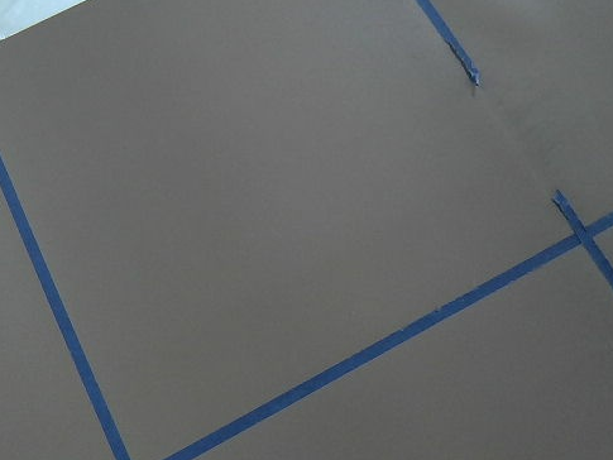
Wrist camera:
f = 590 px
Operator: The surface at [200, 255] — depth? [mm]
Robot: Roughly 481 millimetres.
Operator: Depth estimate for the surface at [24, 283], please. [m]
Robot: Close to 0.475 metres.
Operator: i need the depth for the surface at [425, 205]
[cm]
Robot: Roughly 49.1 centimetres from the viewpoint.
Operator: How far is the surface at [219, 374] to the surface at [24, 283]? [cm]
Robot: Roughly 17.8 centimetres in a straight line.
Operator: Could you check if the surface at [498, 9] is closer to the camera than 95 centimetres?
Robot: Yep
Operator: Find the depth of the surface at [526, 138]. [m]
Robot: Maybe 0.505 metres.
